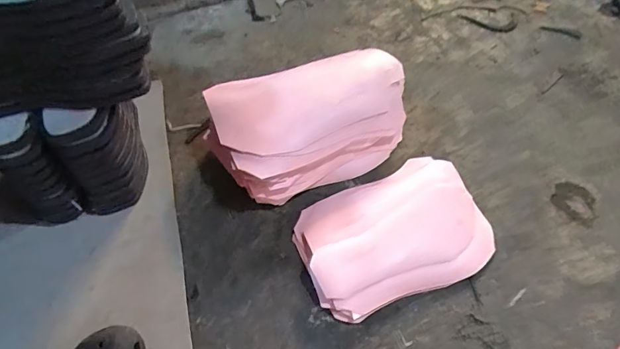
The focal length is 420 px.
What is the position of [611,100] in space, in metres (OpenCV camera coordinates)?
(0.520, -0.127, 0.733)

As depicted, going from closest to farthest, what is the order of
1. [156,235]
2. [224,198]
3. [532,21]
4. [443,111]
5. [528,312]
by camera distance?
[528,312], [156,235], [224,198], [443,111], [532,21]

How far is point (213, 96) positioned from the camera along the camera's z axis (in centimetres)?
66.2

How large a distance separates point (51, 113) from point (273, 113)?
0.994 feet

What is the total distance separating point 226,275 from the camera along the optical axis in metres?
0.600

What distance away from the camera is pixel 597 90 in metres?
0.747

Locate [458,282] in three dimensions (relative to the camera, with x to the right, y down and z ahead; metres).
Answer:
(0.195, 0.141, 0.557)

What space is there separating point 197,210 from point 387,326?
1.097 ft

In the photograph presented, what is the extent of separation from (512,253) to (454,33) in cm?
47.8

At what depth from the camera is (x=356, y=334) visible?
1.745 ft

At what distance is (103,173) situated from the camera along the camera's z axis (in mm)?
599

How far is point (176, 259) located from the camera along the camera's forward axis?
1.923 ft

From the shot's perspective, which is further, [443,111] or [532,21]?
[532,21]

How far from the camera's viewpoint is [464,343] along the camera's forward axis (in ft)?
1.699

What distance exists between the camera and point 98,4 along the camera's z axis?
0.473 meters

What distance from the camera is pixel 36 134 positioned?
21.50 inches

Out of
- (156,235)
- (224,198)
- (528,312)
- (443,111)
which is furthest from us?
(443,111)

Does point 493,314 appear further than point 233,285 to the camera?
No

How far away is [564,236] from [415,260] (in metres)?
0.217

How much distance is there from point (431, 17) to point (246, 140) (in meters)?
0.529

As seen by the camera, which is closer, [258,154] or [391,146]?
[258,154]

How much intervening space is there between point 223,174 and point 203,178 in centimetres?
3.6

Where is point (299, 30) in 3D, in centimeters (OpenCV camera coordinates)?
(-2.3, -30.4, 90.1)
